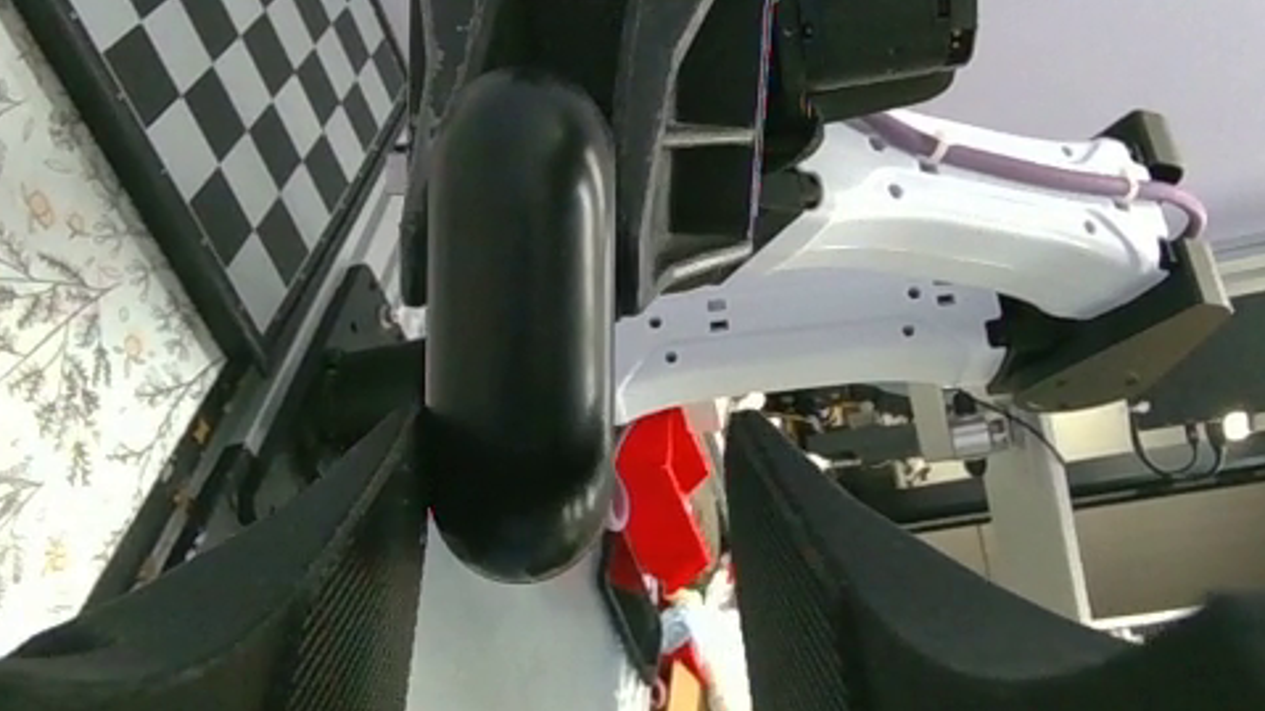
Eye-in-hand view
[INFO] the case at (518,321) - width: 0.022 m
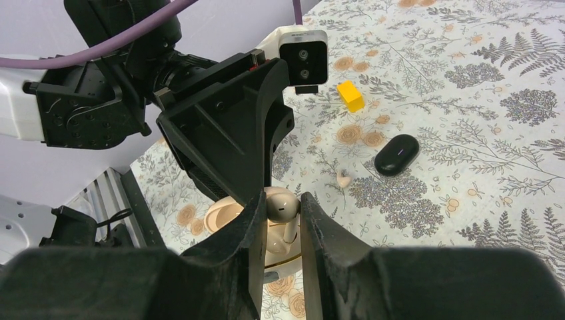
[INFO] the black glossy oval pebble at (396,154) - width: 0.039 m
